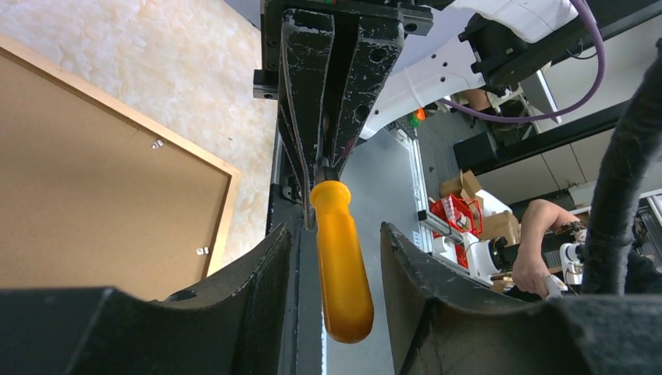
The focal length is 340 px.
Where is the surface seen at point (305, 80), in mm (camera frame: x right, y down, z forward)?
(-15, -50, 158)

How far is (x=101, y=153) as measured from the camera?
37.0cm

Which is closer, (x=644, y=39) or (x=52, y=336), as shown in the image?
(x=52, y=336)

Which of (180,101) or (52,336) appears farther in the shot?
(180,101)

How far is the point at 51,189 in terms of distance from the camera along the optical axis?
325 mm

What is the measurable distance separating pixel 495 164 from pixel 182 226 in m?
4.315

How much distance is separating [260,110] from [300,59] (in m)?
0.477

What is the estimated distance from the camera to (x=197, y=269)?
0.413 metres

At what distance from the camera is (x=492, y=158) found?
13.660 ft

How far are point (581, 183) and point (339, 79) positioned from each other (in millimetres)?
4849

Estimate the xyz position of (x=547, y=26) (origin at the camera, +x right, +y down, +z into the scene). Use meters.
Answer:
(0.222, -0.170, 0.351)

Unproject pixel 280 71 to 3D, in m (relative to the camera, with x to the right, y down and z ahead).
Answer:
(-0.029, -0.060, 0.174)

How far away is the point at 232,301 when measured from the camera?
7.1cm

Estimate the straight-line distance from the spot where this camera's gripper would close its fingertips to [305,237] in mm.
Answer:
436

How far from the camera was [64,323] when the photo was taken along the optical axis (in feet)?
0.107

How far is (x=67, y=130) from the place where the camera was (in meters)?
0.353

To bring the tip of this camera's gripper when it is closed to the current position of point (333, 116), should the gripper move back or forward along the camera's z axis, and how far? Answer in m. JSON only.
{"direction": "forward", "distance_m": 0.029}

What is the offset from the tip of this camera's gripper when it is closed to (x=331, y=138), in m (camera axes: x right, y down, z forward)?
(-0.003, -0.046, 0.034)

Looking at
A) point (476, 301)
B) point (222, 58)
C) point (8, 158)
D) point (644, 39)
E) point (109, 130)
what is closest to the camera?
point (476, 301)

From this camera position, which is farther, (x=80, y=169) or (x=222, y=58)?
(x=222, y=58)

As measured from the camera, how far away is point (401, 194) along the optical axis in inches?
36.22

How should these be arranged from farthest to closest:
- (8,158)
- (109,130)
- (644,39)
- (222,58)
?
(644,39)
(222,58)
(109,130)
(8,158)

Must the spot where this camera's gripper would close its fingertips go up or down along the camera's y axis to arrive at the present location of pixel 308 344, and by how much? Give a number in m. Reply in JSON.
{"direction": "down", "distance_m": 0.216}

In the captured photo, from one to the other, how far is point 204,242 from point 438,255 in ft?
2.329

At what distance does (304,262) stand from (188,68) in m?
0.353

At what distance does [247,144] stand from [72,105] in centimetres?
23.6

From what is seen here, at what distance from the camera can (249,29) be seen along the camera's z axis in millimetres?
656
